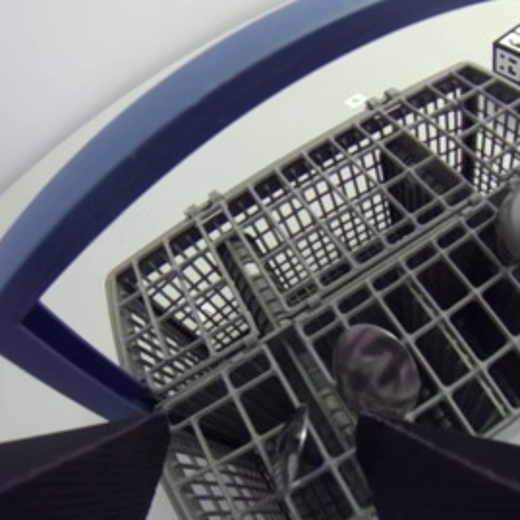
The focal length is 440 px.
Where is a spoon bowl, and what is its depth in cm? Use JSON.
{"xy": [375, 364], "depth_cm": 12.2}
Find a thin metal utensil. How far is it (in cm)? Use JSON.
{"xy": [294, 455], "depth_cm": 13.3}
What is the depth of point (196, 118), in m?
0.071
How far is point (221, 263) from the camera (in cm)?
18.0
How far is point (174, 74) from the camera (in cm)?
7.4
